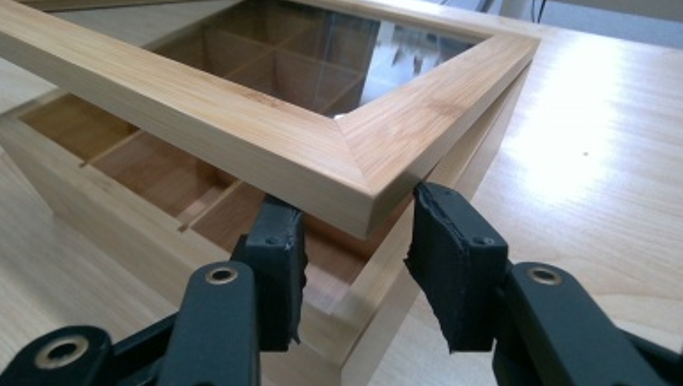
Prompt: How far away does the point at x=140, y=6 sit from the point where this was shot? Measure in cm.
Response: 23.5 cm

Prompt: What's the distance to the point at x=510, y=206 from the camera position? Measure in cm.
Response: 25.9 cm

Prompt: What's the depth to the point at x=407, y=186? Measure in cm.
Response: 9.5 cm

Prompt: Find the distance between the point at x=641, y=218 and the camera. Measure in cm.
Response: 25.1 cm

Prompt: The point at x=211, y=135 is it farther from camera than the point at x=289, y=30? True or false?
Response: False

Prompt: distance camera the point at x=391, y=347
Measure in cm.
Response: 19.1 cm

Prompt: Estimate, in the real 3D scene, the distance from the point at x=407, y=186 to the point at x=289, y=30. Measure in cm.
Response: 24.8 cm

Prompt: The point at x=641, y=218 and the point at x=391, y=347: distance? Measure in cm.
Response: 18.7 cm

